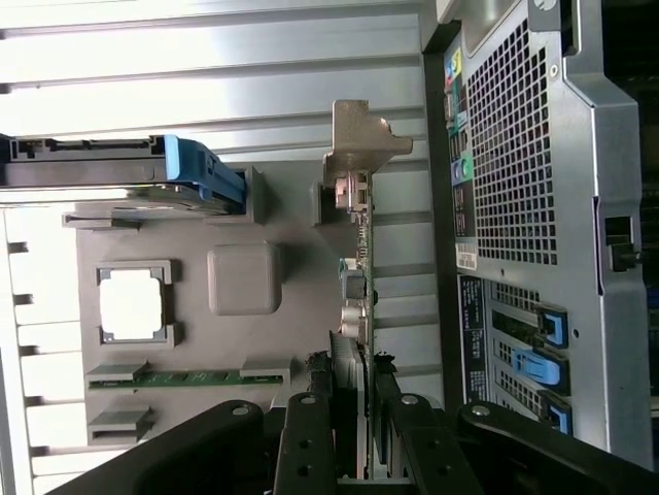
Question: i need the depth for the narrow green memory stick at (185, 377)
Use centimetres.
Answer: It's about 29.3 centimetres away.

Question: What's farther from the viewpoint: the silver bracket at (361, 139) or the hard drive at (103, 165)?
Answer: That would be the hard drive.

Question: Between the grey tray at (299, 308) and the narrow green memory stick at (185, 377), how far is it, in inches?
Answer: 3.8 inches or so.

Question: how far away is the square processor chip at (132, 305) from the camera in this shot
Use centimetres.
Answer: I'd estimate 28.8 centimetres.

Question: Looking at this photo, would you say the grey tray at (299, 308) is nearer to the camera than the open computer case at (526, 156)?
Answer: no

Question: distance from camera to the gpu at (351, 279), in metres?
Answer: That's 0.157 metres.

